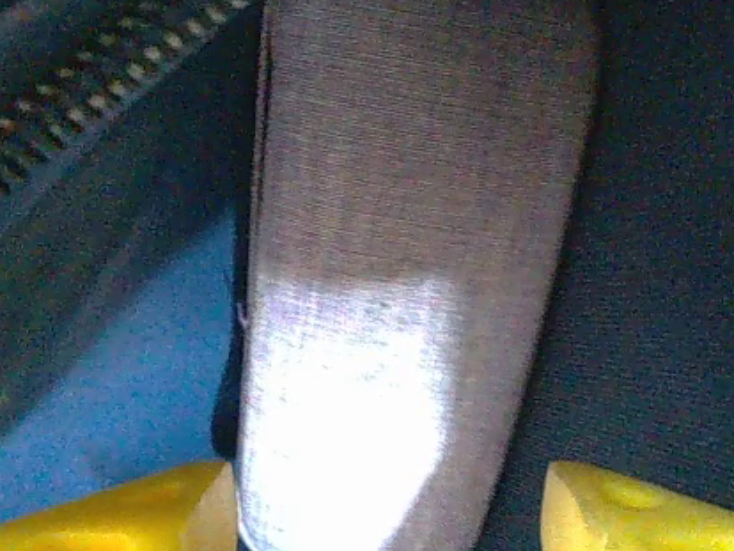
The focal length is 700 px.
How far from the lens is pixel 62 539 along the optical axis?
74 millimetres

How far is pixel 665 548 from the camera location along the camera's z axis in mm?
71

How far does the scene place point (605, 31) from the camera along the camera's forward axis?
4.83 inches

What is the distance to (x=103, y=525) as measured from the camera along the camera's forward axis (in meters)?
0.07

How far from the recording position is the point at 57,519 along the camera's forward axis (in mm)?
76

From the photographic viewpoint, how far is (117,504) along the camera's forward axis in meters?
0.08
